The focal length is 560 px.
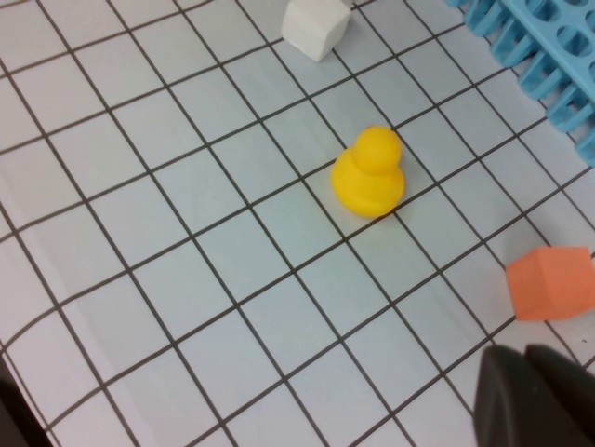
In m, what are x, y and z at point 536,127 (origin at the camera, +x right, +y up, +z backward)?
(0.182, 0.076, -0.417)

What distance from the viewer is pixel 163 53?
0.37 m

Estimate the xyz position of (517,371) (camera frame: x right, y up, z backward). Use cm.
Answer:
(4.0, -2.5, -10.0)

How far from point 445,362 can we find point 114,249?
20.1 centimetres

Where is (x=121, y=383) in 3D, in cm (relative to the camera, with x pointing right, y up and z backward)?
(-8.6, -7.8, -28.7)

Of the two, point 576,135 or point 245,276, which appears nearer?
point 245,276

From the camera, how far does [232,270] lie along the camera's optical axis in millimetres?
323

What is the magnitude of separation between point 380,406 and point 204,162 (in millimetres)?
176

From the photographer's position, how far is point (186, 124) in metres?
0.35

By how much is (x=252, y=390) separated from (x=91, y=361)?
0.276ft

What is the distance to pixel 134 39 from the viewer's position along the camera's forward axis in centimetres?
36.5

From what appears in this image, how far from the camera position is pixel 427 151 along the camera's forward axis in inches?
15.19

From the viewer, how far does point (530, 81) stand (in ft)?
1.40

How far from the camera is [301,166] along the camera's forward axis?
0.36 meters

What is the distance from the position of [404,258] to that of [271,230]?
0.282 ft

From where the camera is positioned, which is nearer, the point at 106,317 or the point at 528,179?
the point at 106,317

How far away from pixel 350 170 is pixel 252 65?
0.342 feet

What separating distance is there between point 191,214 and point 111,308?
7.0 centimetres

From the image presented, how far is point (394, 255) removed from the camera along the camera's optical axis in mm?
350

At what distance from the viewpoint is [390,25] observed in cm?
42.1
